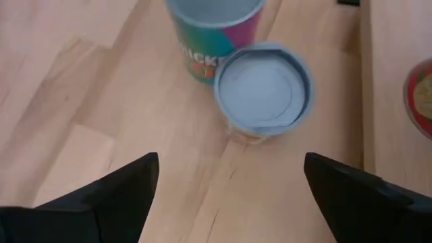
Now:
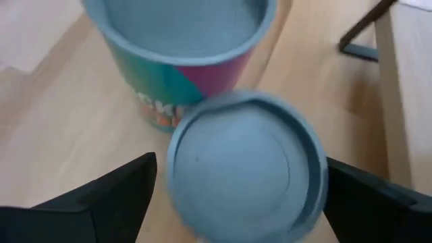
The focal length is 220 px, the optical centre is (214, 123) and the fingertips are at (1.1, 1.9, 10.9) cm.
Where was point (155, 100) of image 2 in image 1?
[205, 56]
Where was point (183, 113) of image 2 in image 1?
[221, 63]
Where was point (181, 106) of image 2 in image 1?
[220, 57]
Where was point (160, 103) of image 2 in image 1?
[208, 57]
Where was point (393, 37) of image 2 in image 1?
out of view
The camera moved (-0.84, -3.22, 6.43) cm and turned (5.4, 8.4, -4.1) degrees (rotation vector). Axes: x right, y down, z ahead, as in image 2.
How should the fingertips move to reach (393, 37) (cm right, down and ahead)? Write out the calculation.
Same point in image 1: out of view, so can't triangulate
Estimated depth ≈ 13.4 cm
Right of the camera ≈ 11.1 cm
Down from the camera ≈ -5.3 cm
From the fingertips = (right, down, depth) - fingertips = (11.1, -5.3, 13.4) - (1.1, 1.9, 10.9) = (10.0, -7.2, 2.5) cm
Between the fingers? no
